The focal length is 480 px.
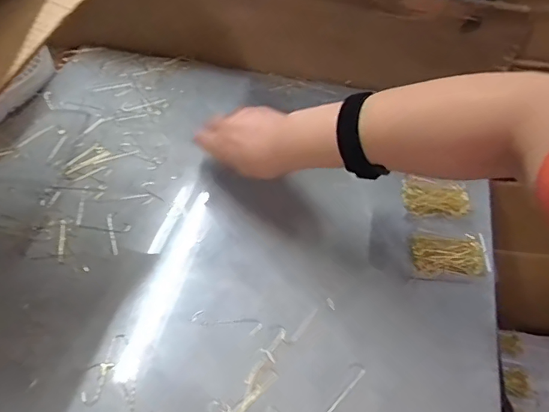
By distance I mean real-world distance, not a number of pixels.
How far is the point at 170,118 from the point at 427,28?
13.81 inches

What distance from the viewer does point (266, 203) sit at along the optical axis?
540mm

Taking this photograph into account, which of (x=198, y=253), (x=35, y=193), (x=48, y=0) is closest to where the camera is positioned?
(x=48, y=0)

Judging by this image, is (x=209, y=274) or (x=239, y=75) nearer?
(x=209, y=274)

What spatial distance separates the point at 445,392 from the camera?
1.366 feet

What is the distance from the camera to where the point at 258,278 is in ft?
1.59

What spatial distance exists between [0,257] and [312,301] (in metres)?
0.32

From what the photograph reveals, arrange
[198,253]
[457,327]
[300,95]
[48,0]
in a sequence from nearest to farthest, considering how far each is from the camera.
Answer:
[48,0] < [457,327] < [198,253] < [300,95]

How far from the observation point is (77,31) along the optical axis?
75.1cm

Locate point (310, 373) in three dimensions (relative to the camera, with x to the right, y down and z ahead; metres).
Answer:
(0.032, 0.147, 0.420)

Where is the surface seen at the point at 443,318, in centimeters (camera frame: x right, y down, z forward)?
(16.1, 10.7, 45.8)

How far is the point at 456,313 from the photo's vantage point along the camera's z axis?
459 millimetres

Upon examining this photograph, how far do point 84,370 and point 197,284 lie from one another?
125 millimetres

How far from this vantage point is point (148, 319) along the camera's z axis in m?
0.45

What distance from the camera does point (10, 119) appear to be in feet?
2.09

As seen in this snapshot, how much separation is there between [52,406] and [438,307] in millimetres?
355

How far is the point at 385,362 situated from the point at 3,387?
0.33m

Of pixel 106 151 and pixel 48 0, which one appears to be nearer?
pixel 48 0

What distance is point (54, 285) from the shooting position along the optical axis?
0.47 m

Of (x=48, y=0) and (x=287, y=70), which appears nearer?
(x=48, y=0)

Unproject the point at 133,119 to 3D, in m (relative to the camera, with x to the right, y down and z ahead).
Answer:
(-0.191, -0.117, 0.648)

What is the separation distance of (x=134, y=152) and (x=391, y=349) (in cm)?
38.4

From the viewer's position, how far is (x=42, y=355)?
0.43 metres
